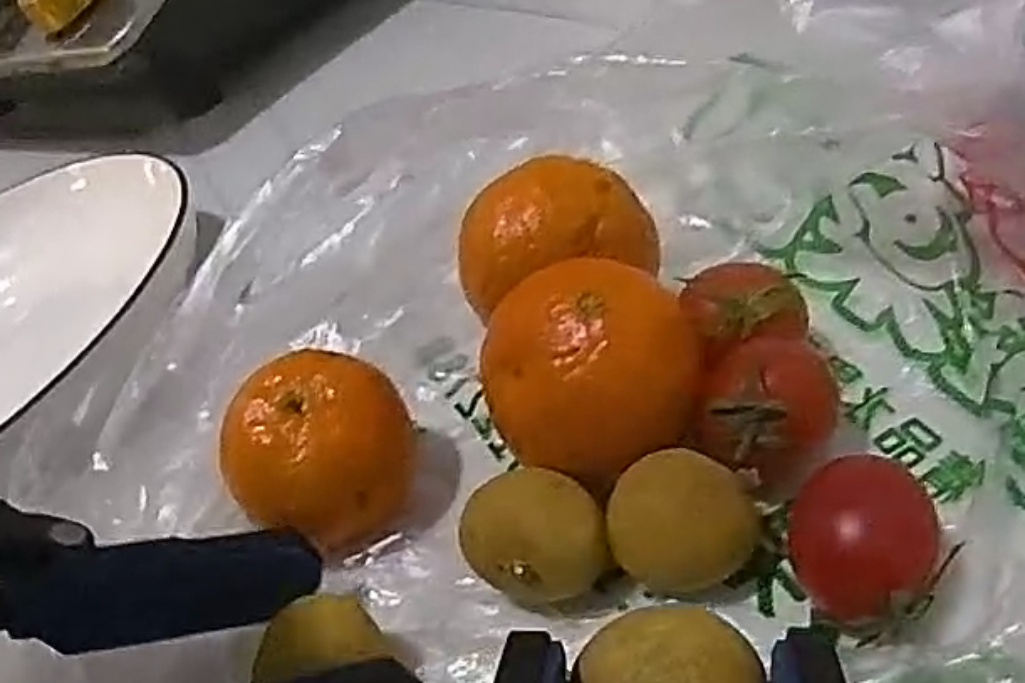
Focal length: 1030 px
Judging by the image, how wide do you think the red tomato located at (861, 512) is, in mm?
approx. 25mm
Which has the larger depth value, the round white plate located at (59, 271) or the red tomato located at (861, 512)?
the round white plate
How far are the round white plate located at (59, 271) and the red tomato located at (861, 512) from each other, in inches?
approx. 11.8in
